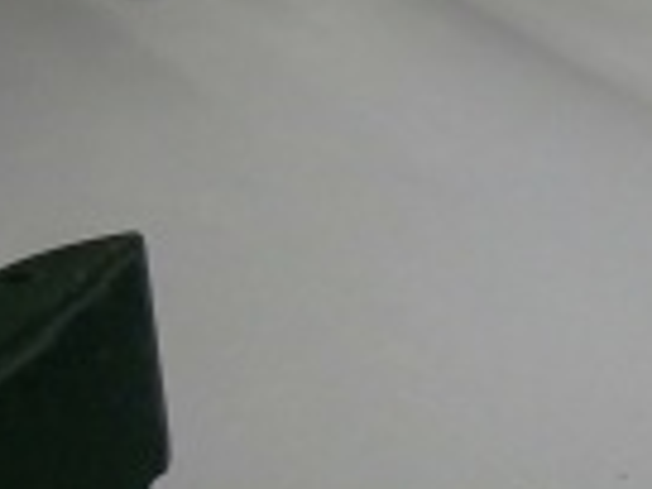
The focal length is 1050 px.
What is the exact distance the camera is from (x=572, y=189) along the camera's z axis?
0.894ft

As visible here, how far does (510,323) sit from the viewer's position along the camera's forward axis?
0.750 feet

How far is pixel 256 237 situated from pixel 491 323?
6.1 cm

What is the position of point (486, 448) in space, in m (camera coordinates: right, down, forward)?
(0.031, 0.039, 0.200)

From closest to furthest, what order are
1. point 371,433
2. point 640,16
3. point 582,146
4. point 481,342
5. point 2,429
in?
1. point 2,429
2. point 371,433
3. point 481,342
4. point 582,146
5. point 640,16

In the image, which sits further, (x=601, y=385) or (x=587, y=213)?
(x=587, y=213)

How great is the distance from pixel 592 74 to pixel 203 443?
0.187 meters

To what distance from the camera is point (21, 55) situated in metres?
0.326

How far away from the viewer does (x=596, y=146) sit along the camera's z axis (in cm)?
29.1

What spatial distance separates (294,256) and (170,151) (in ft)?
0.180

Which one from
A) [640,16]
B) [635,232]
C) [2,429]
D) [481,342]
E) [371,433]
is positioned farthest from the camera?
[640,16]

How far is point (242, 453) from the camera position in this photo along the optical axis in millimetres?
201

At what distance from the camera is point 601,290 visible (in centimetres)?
23.7

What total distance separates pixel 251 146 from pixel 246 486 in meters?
0.117

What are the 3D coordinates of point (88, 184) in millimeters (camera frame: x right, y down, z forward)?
(-55, -15, 272)

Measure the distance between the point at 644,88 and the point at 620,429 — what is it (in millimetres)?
151

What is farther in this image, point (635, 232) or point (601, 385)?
point (635, 232)

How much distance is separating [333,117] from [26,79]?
8.5 centimetres

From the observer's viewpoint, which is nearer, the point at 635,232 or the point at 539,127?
the point at 635,232

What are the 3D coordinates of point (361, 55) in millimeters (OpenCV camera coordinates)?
(12, -60, 334)

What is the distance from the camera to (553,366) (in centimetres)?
21.7

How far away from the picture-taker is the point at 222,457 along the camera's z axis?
0.200 m

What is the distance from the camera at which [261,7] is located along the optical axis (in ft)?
1.178
